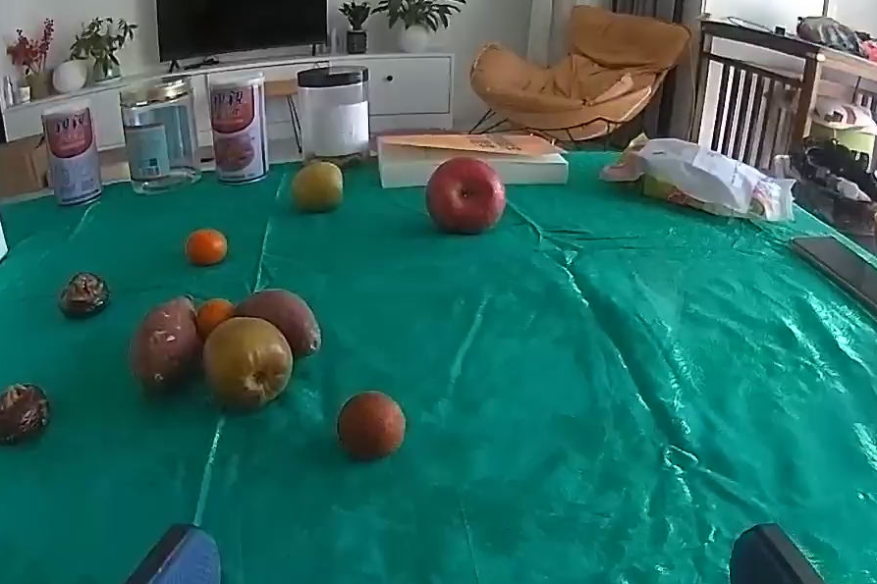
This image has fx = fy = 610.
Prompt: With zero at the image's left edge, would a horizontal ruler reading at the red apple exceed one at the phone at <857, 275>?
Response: no

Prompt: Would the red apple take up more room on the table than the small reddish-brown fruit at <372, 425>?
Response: yes

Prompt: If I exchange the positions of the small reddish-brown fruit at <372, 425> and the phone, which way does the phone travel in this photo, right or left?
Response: left

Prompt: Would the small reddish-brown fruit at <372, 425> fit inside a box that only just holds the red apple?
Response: yes

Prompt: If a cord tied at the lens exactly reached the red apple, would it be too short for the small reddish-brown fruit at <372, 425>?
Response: no

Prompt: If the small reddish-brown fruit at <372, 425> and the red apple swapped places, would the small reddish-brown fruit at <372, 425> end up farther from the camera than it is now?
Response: yes

